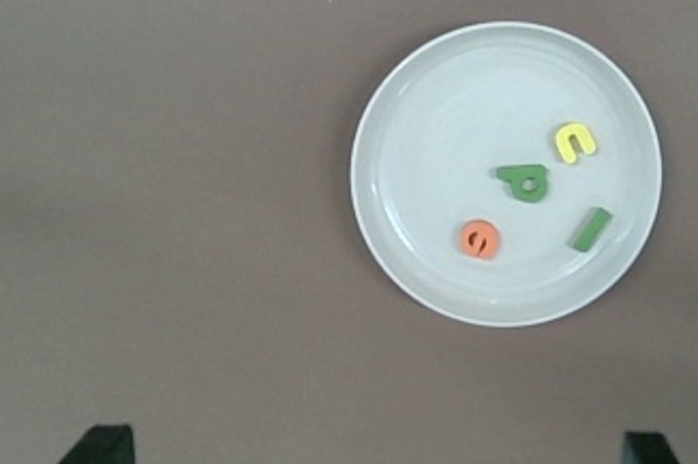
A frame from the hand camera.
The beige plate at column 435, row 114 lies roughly 0.39 metres from the fingertips.
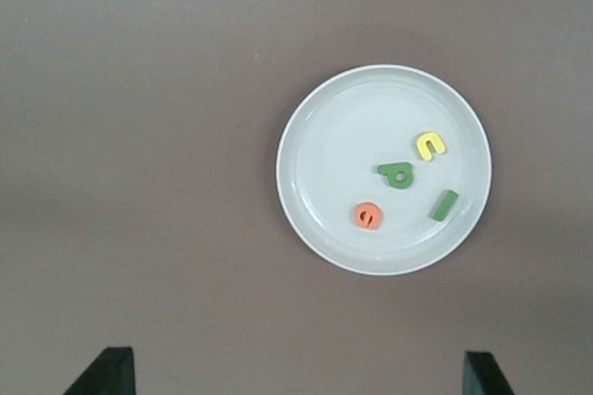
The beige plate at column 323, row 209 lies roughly 0.38 metres from the fingertips.
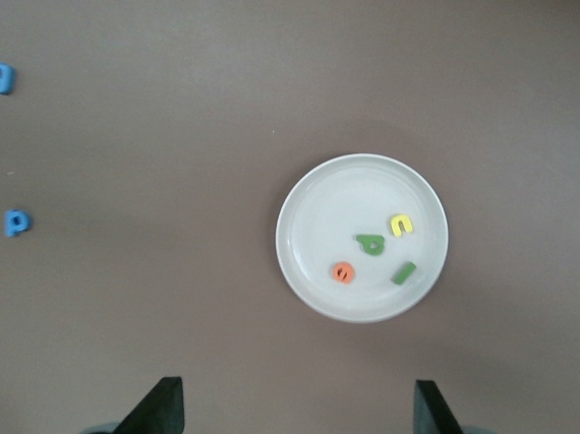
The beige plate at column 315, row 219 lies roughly 0.32 metres from the fingertips.
